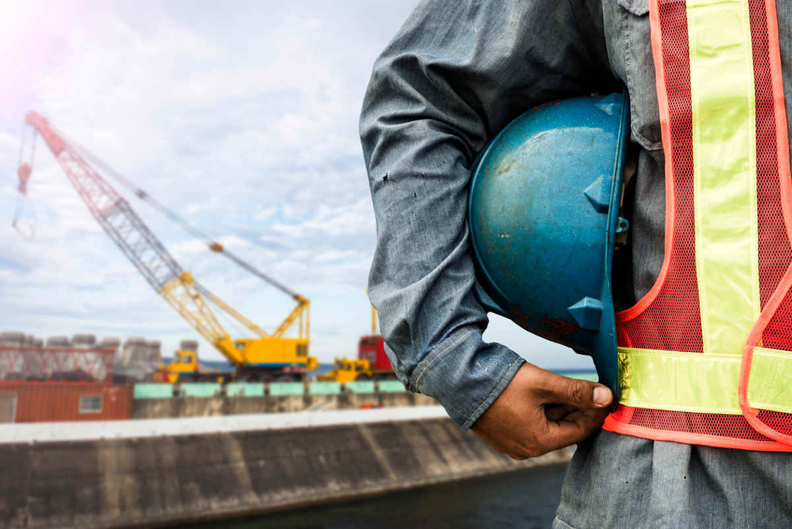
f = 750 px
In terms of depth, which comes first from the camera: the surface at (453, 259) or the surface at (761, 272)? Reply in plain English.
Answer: It looks like the surface at (761, 272) is nearer.
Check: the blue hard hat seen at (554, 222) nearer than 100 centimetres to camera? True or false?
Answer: true
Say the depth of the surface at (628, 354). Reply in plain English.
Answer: Estimated at 62.0 centimetres.
